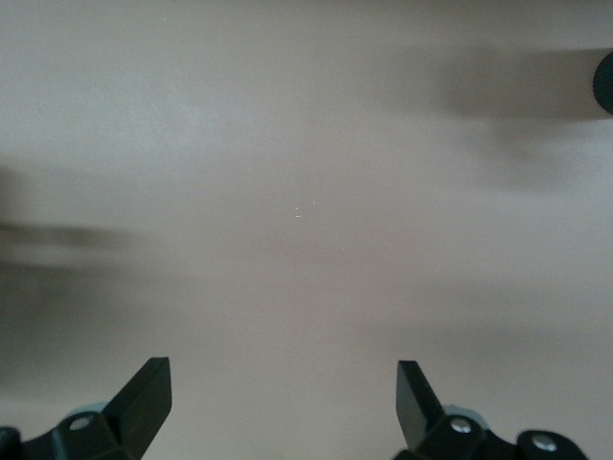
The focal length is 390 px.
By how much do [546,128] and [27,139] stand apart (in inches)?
30.48

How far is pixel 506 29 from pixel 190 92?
1.515 ft

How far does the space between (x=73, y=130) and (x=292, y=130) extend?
0.332 metres

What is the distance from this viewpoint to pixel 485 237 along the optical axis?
572 mm

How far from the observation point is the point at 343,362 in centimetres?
60.9

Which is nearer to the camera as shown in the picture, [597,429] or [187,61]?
[187,61]

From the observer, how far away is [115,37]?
0.565 meters

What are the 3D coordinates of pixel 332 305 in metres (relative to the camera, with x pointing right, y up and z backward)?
(0.041, -0.117, -0.598)

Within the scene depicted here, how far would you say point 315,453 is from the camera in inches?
24.87

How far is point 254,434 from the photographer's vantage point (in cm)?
63.3

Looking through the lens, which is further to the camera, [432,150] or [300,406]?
[300,406]

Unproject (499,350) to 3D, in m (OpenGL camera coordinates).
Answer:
(0.301, -0.188, -0.593)

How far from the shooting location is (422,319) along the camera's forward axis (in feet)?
1.947

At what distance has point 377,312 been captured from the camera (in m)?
0.596

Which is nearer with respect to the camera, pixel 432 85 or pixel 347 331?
pixel 432 85

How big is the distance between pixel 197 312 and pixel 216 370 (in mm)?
100

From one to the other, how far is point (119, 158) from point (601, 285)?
75.6cm

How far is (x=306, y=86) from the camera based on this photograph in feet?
1.834

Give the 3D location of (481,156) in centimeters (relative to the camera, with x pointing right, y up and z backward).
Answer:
(25.6, 10.7, -55.8)

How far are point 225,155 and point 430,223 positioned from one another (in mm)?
323

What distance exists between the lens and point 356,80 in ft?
1.819
